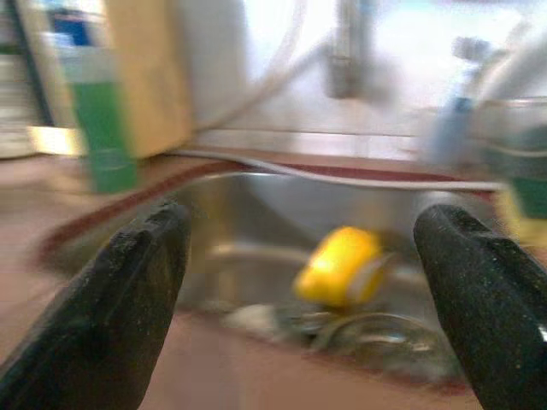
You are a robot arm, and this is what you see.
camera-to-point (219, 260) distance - 20.7 inches
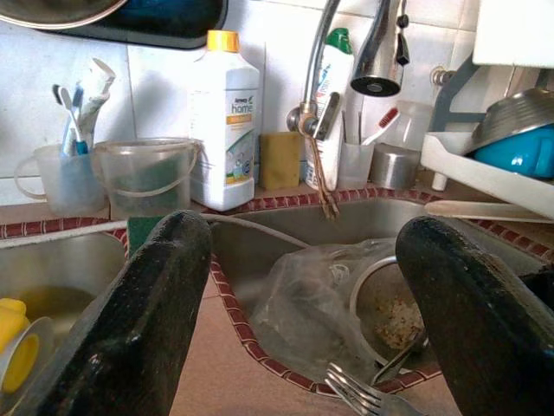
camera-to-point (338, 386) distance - 8.6 inches
